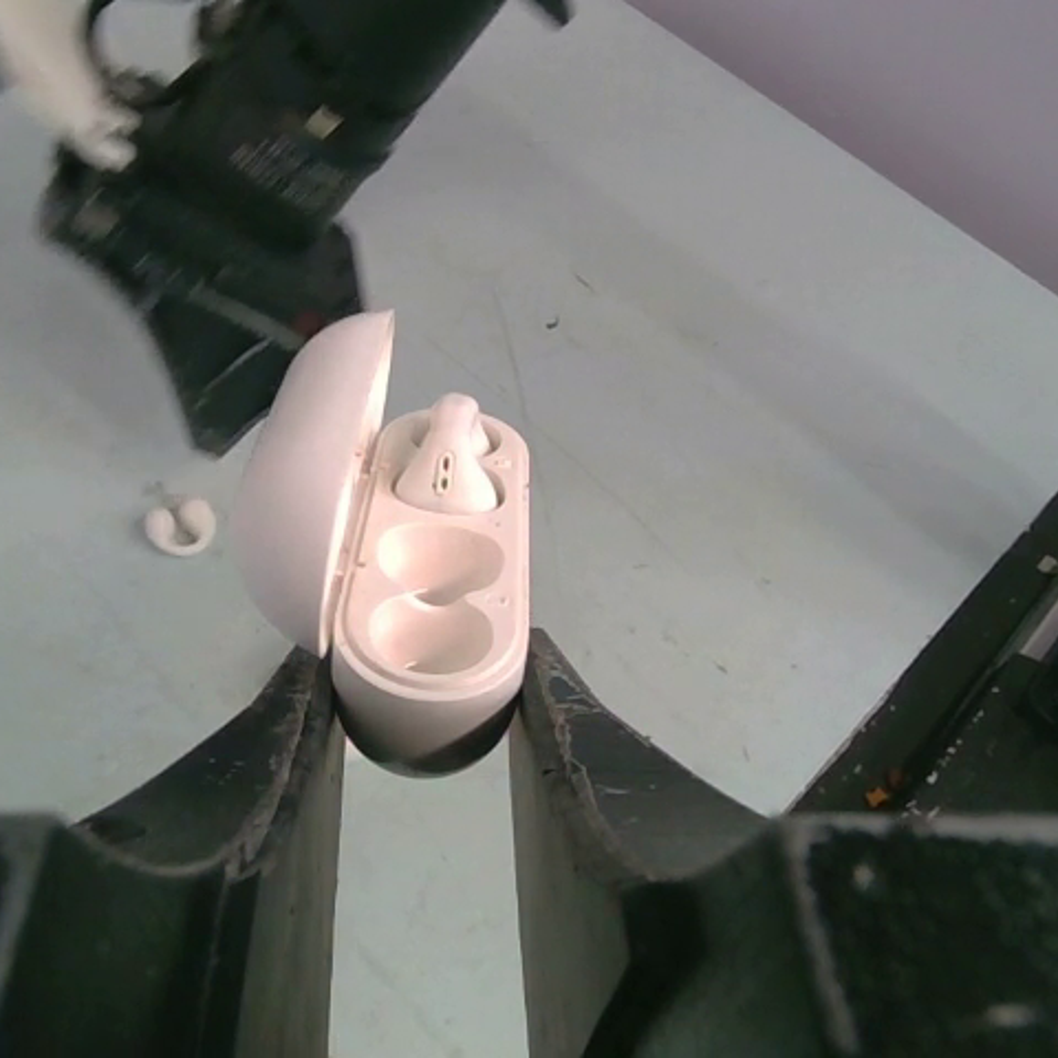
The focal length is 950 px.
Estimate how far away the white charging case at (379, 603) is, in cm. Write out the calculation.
Physical size ≈ 6.1 cm
Endpoints: (379, 314), (379, 761)
Size in pixels = 761 - 314 = 447 px
Distance from the camera = focal length * physical size / size in pixels = 950 * 6.1 / 447 = 13.0 cm
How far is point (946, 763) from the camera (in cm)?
40.2
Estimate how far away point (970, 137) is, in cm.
69.9
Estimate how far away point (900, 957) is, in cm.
3.2
